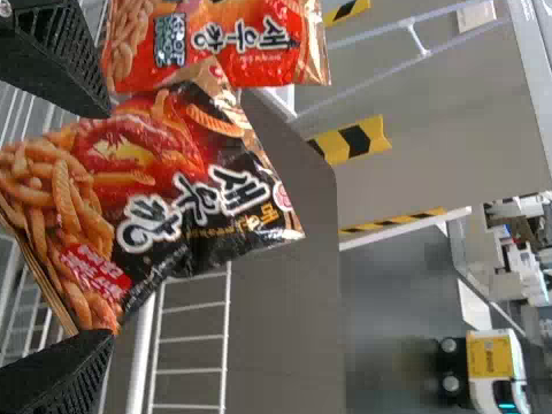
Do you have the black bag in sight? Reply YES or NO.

YES

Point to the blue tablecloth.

not in frame

